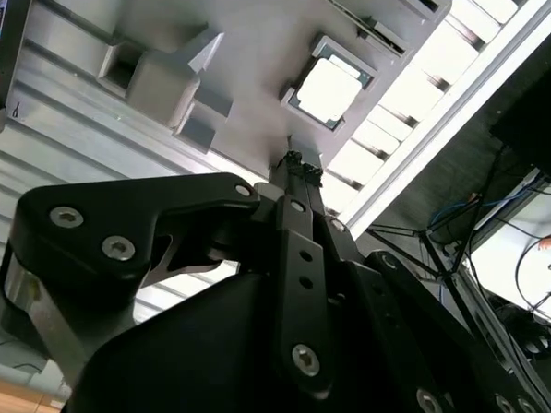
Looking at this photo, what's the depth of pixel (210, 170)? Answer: 366 millimetres
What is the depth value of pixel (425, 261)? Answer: 1417 millimetres
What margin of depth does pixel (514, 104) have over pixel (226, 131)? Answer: 828 millimetres
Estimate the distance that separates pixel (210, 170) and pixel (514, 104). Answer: 1181 millimetres
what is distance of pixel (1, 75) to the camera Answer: 296 millimetres
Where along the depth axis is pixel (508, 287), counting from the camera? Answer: 1437 millimetres
